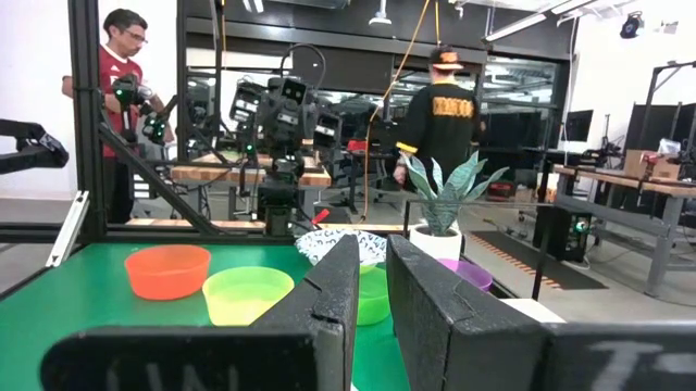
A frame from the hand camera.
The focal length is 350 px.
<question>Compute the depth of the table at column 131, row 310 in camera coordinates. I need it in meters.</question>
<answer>0.45 m.</answer>
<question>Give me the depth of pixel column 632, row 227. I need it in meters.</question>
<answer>2.19 m.</answer>
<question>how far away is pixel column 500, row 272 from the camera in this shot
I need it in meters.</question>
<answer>2.27 m.</answer>
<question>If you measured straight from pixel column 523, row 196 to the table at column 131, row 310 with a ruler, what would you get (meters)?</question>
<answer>3.79 m.</answer>
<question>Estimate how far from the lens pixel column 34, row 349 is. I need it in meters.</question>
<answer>0.36 m.</answer>
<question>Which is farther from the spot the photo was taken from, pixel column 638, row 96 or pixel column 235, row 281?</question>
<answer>Pixel column 638, row 96.</answer>
